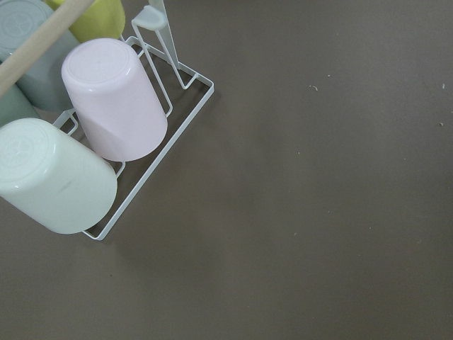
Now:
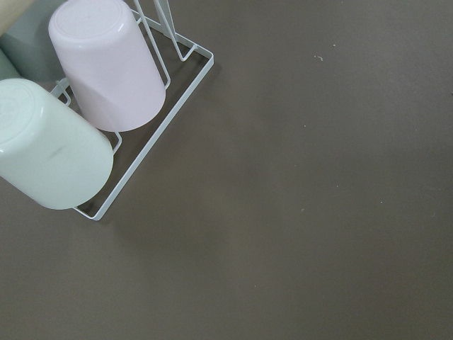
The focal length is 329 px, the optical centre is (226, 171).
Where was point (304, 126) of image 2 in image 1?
[298, 153]
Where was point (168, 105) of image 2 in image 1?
[169, 134]
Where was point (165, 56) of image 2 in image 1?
[168, 83]
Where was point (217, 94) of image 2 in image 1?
[216, 121]
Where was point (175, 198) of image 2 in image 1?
[175, 220]
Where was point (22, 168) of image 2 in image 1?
[34, 200]
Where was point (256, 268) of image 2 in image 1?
[250, 289]
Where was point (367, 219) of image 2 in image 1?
[356, 244]
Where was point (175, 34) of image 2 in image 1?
[177, 63]
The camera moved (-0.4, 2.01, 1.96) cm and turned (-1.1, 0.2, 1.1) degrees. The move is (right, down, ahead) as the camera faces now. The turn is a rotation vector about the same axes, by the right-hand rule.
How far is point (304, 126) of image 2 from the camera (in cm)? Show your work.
Match in image 1: (298, 153)
Lens distortion: small
Without the rotation = (298, 153) rotated by (1.1, -0.2, -1.1) degrees = (296, 145)
Parallax in y = 145 - 126 = 19 px
Pixels from centre = 145 - 171 = -26 px
Depth = (focal length * move down - pixels from centre * move ahead) / parallax = (329 * 2.01 - (-26) * 1.96) / 19 = (661.29 - (-50.96)) / 19 = 712.25 / 19 = 37.5 cm
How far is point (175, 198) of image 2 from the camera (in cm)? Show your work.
Match in image 1: (175, 220)
Lens distortion: small
Without the rotation = (175, 220) rotated by (1.1, -0.2, -1.1) degrees = (175, 215)
Parallax in y = 215 - 198 = 17 px
Pixels from centre = 215 - 171 = 44 px
Depth = (focal length * move down - pixels from centre * move ahead) / parallax = (329 * 2.01 - 44 * 1.96) / 17 = (661.29 - 86.24) / 17 = 575.05 / 17 = 33.8 cm
